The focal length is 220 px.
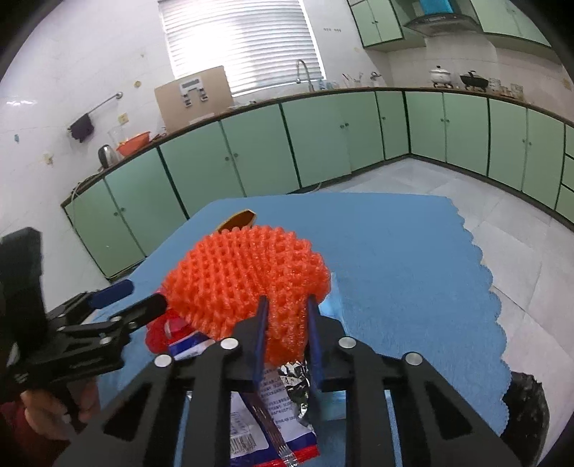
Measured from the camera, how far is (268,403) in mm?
112

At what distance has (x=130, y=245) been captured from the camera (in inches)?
51.85

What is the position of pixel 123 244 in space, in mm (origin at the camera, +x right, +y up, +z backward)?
(-1195, 1, -1290)

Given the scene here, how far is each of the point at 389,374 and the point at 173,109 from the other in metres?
1.754

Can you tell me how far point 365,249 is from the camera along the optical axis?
0.854 feet

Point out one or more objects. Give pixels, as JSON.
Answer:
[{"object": "orange foam fruit net", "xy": [248, 276]}]

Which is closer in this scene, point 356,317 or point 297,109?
point 356,317

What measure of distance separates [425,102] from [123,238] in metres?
2.794

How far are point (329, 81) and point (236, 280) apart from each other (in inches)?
96.11

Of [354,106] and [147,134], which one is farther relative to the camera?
[354,106]

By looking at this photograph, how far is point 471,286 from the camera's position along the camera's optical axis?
16.2cm

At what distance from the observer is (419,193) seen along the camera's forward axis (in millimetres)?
1347

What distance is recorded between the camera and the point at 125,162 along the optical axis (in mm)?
1065

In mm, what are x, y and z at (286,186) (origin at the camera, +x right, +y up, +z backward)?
(-9, 437, -1630)

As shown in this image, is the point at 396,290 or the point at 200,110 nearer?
the point at 396,290

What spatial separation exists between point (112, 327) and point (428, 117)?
2.374 metres

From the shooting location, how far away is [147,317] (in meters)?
0.131

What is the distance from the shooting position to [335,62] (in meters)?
1.715
